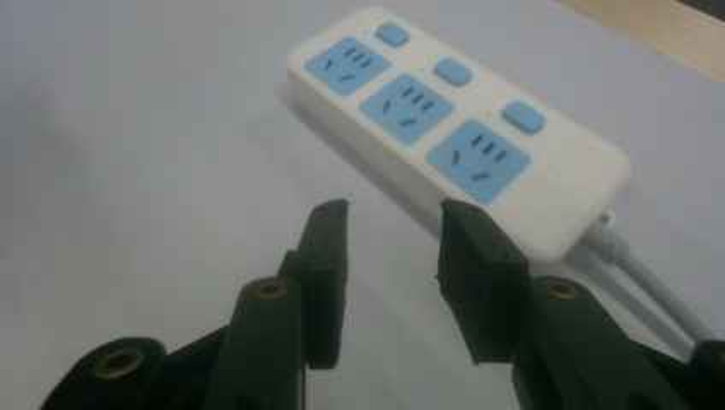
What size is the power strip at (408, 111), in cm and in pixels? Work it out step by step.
True span: about 16.5 cm
Edges: (300, 46), (590, 221)
Apparent span = sqrt((590 - 300)^2 + (221 - 46)^2) = 339 px
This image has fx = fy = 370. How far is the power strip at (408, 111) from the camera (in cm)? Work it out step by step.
Distance = focal length * true span / apparent span = 370 * 16.5 / 339 = 18.0 cm
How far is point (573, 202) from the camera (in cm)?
15.0
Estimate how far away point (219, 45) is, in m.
0.250
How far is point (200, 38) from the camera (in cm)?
25.4
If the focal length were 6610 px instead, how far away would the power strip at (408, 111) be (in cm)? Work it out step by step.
Distance = focal length * true span / apparent span = 6610 * 16.5 / 339 = 321.7 cm
